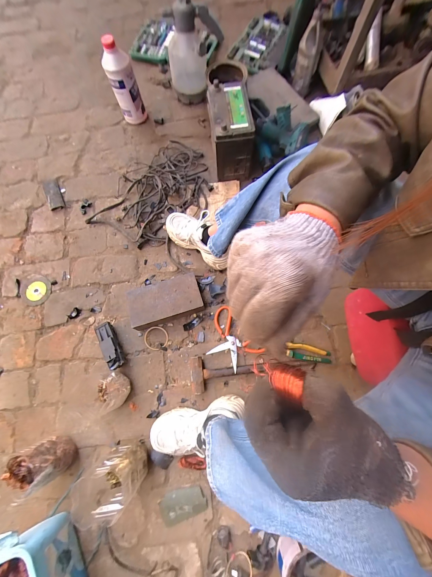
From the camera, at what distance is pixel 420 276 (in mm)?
236

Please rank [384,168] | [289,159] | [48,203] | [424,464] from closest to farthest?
[424,464], [384,168], [289,159], [48,203]

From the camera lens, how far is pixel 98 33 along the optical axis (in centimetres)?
76.1

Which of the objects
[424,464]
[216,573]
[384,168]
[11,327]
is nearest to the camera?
[424,464]

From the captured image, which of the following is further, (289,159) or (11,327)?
(11,327)

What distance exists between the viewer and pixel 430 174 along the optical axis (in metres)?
0.20

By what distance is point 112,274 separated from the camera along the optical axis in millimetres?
756

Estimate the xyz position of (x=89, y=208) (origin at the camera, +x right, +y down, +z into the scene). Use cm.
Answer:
(-43.7, -27.7, 79.3)

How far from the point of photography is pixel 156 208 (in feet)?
2.57

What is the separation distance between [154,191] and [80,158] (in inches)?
12.40

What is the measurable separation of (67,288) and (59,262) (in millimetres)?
99

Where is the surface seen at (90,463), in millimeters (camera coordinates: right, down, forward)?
(-333, 466, 609)

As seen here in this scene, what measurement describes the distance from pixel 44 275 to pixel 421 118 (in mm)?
935

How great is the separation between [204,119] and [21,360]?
3.382 ft

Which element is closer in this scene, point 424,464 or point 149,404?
point 424,464

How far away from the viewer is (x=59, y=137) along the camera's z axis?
0.83 metres

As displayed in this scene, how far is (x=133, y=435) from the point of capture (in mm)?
634

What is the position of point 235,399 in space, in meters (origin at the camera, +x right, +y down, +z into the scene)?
(0.055, 0.307, 0.636)

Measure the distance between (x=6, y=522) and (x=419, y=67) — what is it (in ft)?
3.74

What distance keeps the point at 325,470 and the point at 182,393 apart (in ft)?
1.89

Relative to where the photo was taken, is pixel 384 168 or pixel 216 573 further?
pixel 216 573

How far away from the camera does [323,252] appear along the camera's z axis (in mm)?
182

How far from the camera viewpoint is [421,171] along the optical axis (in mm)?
203
